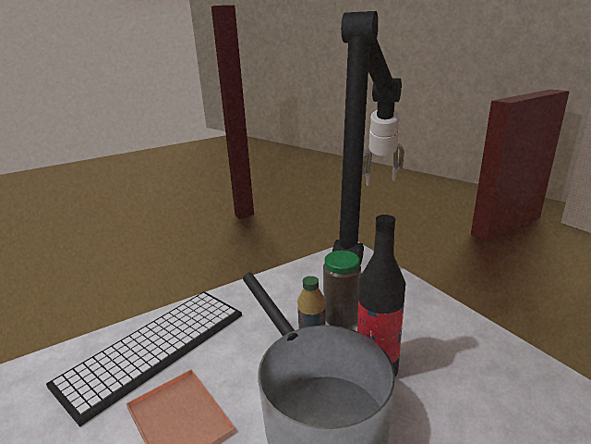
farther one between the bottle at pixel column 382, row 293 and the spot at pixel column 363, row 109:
the spot at pixel column 363, row 109
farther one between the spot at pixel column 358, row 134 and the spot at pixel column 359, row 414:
the spot at pixel column 358, row 134
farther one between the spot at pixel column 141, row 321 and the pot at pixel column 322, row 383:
the spot at pixel column 141, row 321
